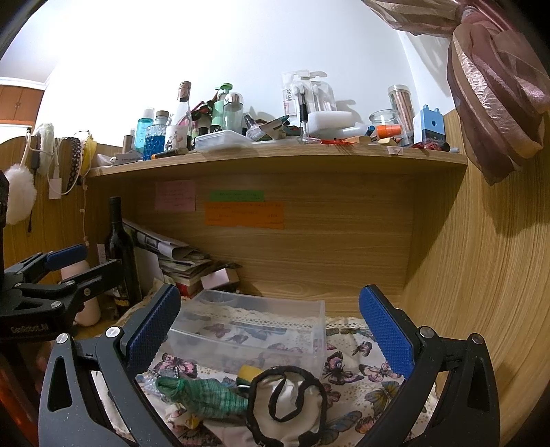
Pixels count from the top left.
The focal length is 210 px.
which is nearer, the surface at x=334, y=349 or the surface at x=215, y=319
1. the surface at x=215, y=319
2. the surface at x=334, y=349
2.
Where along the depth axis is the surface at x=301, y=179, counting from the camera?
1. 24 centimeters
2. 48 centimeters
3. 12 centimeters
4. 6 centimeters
2.
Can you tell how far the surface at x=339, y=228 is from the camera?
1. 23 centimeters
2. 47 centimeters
2.
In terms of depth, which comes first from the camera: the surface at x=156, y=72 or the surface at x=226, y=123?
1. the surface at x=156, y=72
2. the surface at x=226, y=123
2.
